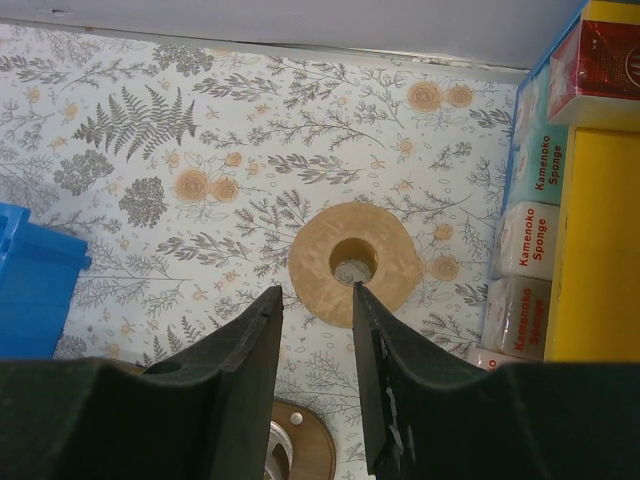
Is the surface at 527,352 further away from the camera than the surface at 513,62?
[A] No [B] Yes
A
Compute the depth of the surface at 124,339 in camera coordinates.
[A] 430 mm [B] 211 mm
A
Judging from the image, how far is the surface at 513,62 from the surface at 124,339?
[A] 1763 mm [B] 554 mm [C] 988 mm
B
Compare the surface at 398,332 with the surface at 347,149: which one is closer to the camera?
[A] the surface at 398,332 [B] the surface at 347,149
A
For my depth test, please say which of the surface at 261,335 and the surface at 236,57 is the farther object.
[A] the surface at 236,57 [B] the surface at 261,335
A
